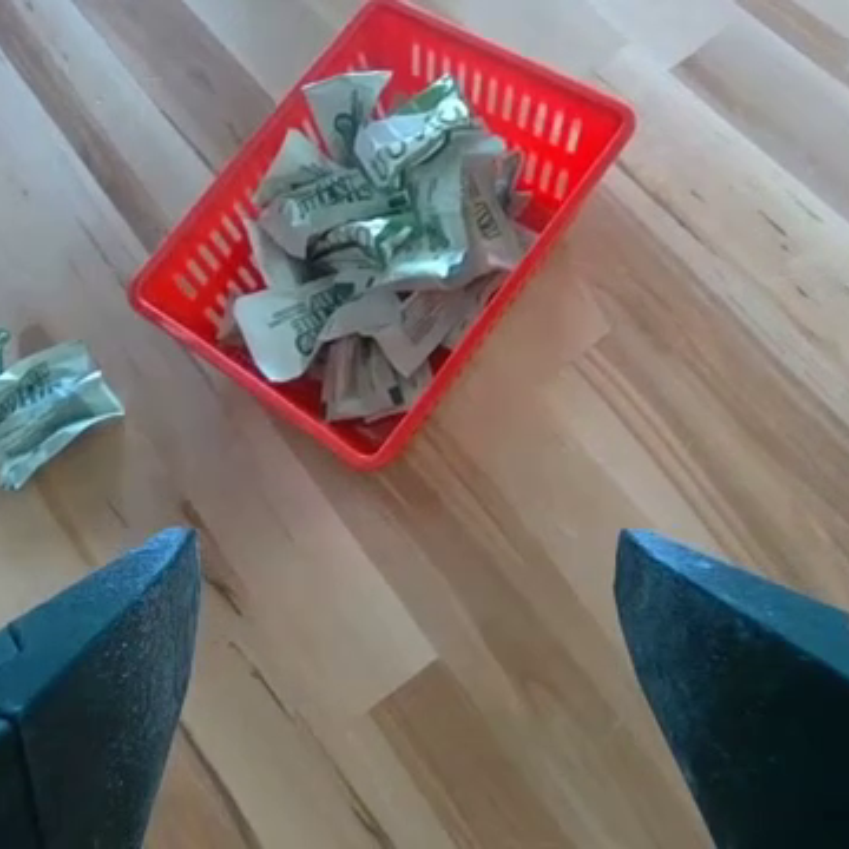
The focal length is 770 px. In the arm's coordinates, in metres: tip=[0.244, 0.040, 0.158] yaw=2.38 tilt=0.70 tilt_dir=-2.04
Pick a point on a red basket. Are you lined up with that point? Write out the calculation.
Red basket: pixel (560, 121)
Where the gripper would land if lowered vertically: (493, 623)
Gap right in the picture ≈ 0.035 m
Gap up in the picture ≈ 0.173 m
Picture right, in the arm's axes = (cos(yaw), sin(yaw)) = (cos(2.38), sin(2.38)) = (-0.724, 0.690)
Picture up, in the arm's axes = (-sin(yaw), cos(yaw)) = (-0.690, -0.724)
Move = gap right * picture right + gap up * picture up = 0.035 * (-0.724, 0.690) + 0.173 * (-0.690, -0.724) = (-0.145, -0.101) m
Target = tip + move = (0.244, 0.040) + (-0.145, -0.101) = (0.099, -0.061) m
Length of the move = sqrt((-0.145)^2 + (-0.101)^2) = 0.177 m
Lined up (within 0.02 m)? 0.177 >= 0.02, so no
